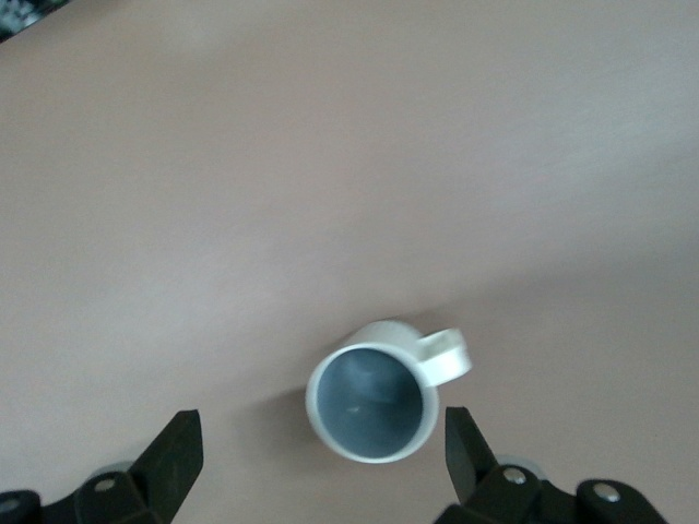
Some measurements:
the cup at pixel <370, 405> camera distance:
32.9 centimetres.
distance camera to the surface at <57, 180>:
41.7 centimetres.
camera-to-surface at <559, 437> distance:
35.2 centimetres.
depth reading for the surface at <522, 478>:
10.2 centimetres.
